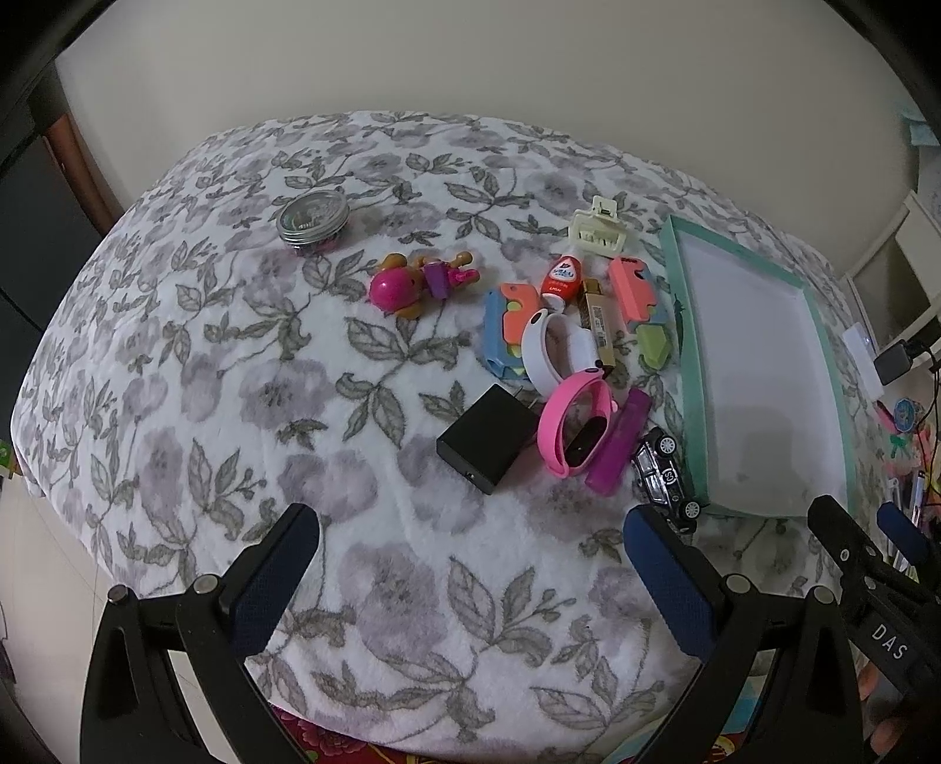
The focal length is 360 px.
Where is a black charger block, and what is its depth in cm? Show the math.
Position in the image: (486, 438)
Endpoints: (461, 414), (515, 458)
Size in pixels = sqrt((515 - 461)^2 + (458 - 414)^2) = 70 px
Actual size ≈ 3.9 cm
Depth = focal length * actual size / size in pixels = 360 * 3.9 / 70 = 20.1 cm
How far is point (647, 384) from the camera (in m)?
0.253
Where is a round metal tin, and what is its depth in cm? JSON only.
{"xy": [312, 221], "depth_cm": 27.0}
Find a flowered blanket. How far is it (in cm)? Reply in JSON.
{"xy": [177, 382], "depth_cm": 23.4}
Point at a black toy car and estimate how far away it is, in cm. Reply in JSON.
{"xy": [668, 473], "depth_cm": 19.6}
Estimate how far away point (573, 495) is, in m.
0.219
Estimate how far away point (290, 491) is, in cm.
21.0
